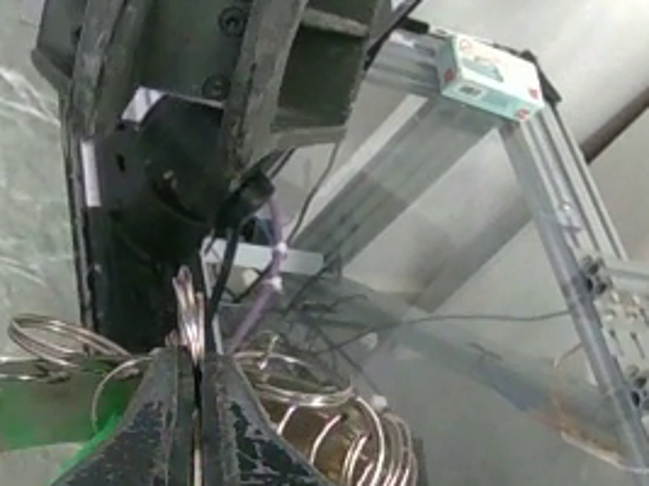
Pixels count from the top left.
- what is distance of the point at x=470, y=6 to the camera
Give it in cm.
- 120.1 cm
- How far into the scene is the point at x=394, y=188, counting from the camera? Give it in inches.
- 50.6 in
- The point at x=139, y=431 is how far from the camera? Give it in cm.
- 10.4 cm
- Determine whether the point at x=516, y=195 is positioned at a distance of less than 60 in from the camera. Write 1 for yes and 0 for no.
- 1
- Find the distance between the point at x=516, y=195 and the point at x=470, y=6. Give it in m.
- 0.268 m
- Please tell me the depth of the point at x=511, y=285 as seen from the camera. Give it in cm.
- 106.7 cm
